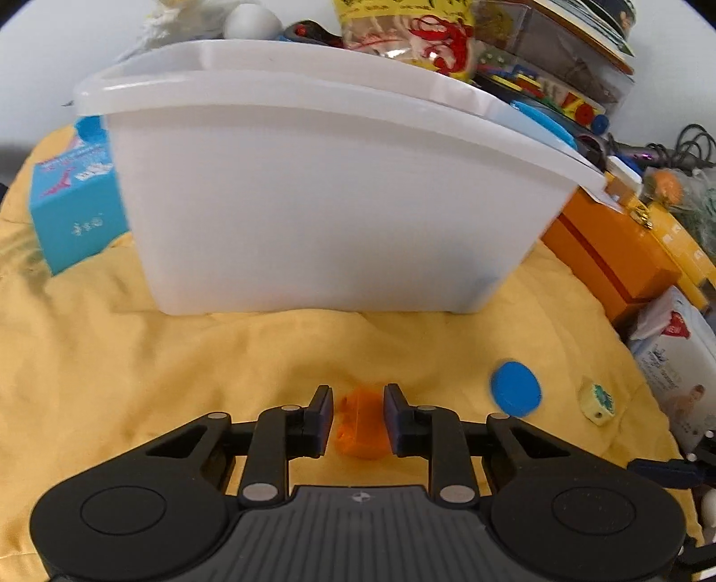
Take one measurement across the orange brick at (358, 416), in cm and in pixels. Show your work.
Real size ≈ 3.6 cm
Endpoints: (354, 389), (365, 460)
Apparent size = √((365 − 354)² + (460 − 389)²) = 72 px
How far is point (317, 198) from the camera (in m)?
0.140
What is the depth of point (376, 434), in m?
0.150
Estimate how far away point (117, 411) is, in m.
0.126
